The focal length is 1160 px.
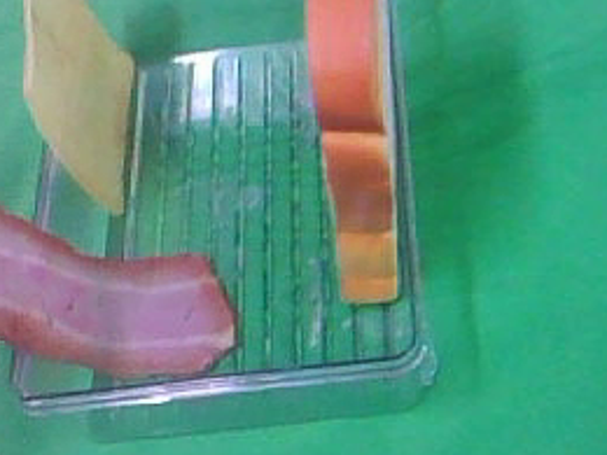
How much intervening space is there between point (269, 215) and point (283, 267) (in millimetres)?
24

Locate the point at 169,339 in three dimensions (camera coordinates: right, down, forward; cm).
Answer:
(-4.7, 3.9, 41.2)

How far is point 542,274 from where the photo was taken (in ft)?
1.346

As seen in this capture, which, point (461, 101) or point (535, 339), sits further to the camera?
point (461, 101)

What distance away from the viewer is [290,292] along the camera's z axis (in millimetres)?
427

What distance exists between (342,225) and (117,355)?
0.306 feet

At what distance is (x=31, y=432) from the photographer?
41.8 centimetres

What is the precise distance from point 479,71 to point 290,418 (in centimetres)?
16.3

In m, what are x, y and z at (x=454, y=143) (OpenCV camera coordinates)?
(0.058, -0.033, 0.449)

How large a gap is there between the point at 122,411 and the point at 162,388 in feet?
0.154

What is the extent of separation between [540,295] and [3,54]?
26.3cm

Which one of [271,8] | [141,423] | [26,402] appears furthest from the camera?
[271,8]

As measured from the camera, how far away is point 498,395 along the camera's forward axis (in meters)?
0.389

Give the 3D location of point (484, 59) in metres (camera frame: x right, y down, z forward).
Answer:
(0.073, -0.068, 0.468)

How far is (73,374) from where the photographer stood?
425 mm

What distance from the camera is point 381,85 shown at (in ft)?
1.090

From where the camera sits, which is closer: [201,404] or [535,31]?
[201,404]

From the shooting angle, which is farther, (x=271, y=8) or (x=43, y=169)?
(x=271, y=8)

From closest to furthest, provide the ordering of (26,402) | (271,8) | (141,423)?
1. (26,402)
2. (141,423)
3. (271,8)

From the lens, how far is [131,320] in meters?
0.411

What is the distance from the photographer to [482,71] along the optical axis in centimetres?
46.5

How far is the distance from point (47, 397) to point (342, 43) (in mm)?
151

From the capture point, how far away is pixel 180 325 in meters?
0.414
